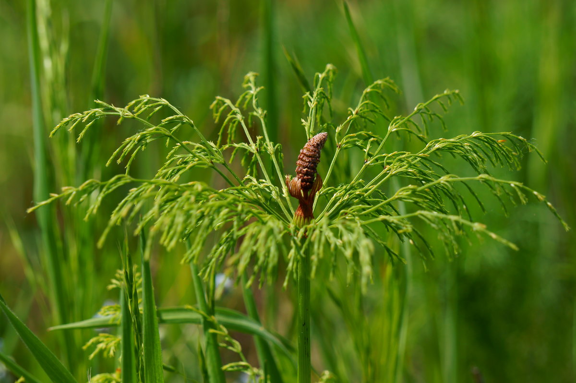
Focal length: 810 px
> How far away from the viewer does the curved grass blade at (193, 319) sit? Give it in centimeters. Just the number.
27.5
